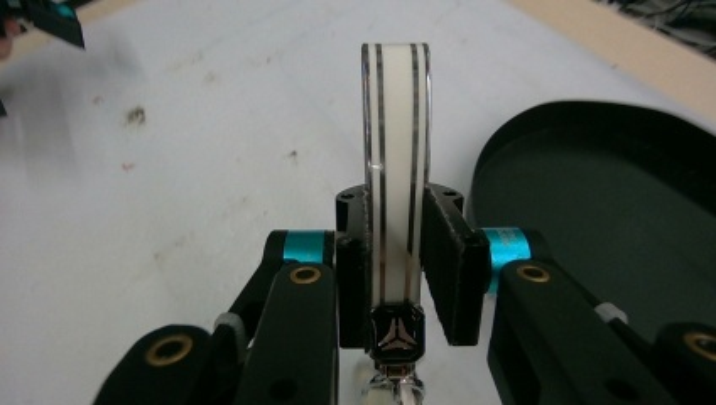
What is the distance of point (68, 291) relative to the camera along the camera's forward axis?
0.243m

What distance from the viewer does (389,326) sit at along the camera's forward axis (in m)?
0.097

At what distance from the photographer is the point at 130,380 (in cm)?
4.8

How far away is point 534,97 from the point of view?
0.282 metres

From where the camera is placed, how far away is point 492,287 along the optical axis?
0.249 feet

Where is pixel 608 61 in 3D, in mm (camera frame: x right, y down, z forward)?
(202, -113, 292)

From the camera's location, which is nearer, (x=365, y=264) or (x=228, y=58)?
(x=365, y=264)

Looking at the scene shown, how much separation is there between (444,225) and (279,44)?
0.317 metres

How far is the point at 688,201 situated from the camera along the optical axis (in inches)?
8.87

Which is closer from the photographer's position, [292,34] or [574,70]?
[574,70]

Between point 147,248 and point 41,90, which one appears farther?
point 41,90

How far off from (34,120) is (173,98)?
13.2cm

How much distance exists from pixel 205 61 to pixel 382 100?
315 mm

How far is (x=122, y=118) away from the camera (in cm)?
32.1

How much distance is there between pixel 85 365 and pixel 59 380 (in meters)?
0.015

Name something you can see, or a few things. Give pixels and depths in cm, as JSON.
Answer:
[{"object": "white striped keychain tag", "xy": [394, 152], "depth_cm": 9.0}]

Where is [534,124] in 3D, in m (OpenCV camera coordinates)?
(0.122, -0.054, 0.252)

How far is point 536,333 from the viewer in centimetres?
5.5
